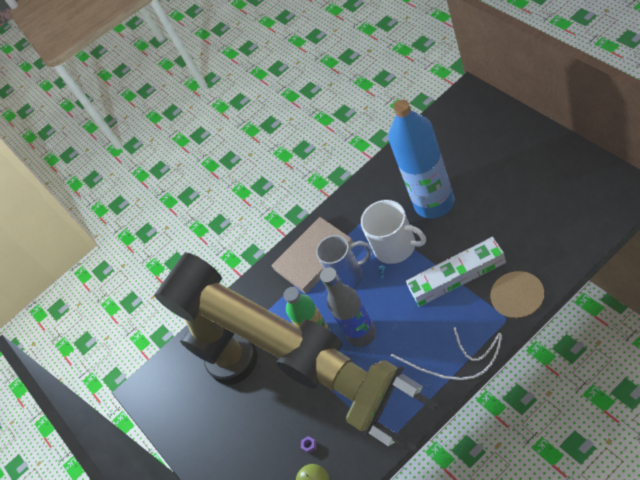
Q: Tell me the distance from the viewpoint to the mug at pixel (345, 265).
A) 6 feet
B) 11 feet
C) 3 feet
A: A)
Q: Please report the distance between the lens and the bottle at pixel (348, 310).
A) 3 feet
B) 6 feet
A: B)
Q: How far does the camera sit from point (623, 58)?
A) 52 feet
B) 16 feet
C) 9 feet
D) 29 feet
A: C)
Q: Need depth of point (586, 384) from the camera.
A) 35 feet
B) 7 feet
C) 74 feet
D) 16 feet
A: B)
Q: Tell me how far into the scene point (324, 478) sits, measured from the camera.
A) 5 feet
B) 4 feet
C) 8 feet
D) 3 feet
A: A)
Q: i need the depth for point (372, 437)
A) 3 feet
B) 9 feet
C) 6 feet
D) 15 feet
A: C)
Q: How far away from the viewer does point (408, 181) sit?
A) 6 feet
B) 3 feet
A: A)
